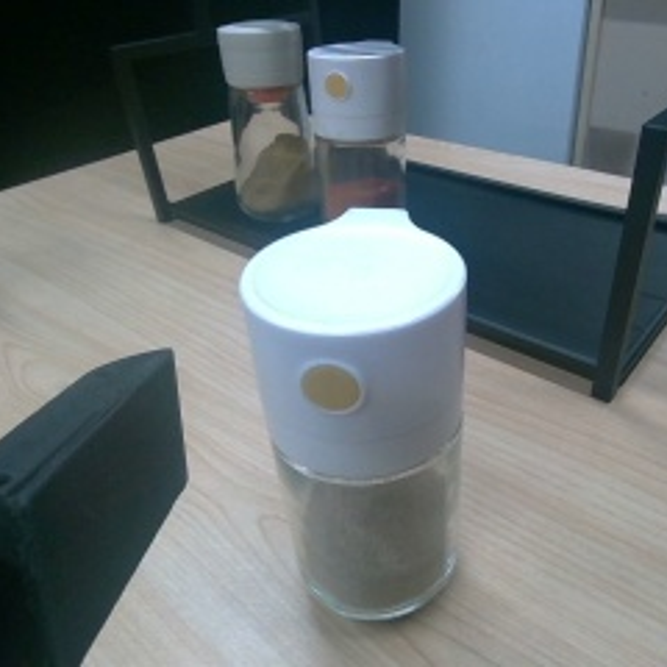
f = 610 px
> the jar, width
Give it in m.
0.052 m.
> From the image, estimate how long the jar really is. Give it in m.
0.132 m.
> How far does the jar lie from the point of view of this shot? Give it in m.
0.146 m.
